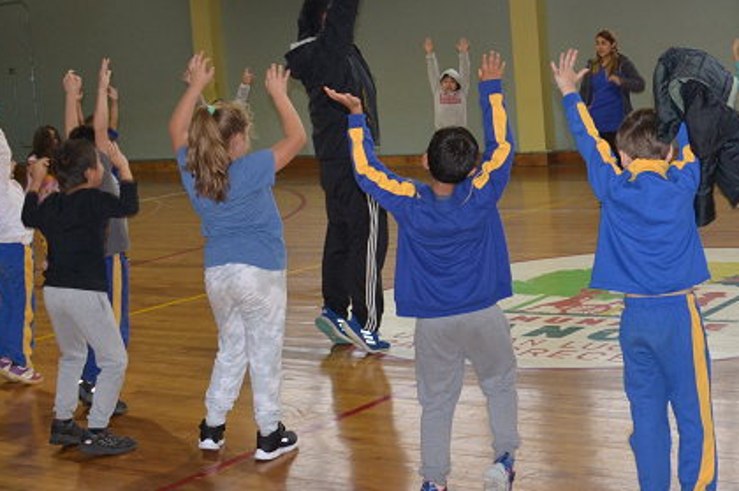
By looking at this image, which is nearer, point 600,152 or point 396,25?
point 600,152

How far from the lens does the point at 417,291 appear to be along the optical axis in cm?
432

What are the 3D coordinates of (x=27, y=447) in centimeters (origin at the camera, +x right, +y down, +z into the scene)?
(-154, 91, 609)

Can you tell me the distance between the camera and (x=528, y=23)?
55.6 feet

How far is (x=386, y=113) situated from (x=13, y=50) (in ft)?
27.2

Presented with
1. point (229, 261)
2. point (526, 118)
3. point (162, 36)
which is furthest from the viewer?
point (162, 36)

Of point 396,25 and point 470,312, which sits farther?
point 396,25

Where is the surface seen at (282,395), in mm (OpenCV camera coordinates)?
(-423, 742, 6478)

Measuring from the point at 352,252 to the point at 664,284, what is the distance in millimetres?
3476

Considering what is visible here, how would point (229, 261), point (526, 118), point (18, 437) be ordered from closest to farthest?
point (229, 261), point (18, 437), point (526, 118)

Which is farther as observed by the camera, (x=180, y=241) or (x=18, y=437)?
(x=180, y=241)

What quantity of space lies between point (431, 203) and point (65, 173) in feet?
6.35

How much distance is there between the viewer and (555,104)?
17320mm

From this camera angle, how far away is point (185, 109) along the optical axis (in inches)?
202

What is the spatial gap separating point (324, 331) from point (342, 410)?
131 centimetres

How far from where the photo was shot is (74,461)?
19.0ft

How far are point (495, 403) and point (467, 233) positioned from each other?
0.65m

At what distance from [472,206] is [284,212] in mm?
10158

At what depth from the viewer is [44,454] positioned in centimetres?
595

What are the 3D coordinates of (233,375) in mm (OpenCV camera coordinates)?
(-561, 541, 5461)

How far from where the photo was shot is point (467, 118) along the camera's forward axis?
1740cm

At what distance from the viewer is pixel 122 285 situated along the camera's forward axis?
6.48 meters

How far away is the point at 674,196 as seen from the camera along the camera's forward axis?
3927mm
